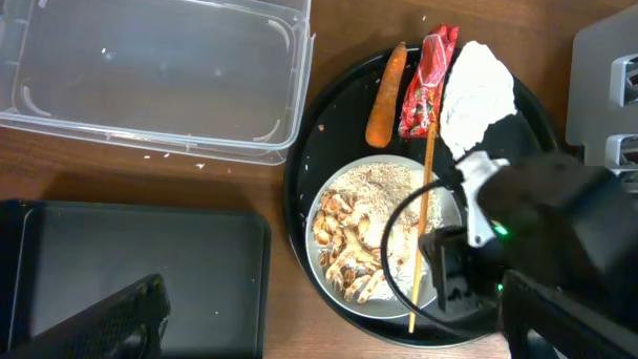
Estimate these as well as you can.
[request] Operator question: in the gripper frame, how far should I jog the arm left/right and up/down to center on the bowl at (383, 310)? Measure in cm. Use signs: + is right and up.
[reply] 5.5, -24.8
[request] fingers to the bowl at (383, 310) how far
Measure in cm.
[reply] 33.2
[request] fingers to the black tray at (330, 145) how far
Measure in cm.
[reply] 32.3
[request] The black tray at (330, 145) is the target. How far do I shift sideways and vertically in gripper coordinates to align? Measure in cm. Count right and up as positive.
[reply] -0.8, -8.1
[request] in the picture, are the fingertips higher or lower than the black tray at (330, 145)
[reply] lower
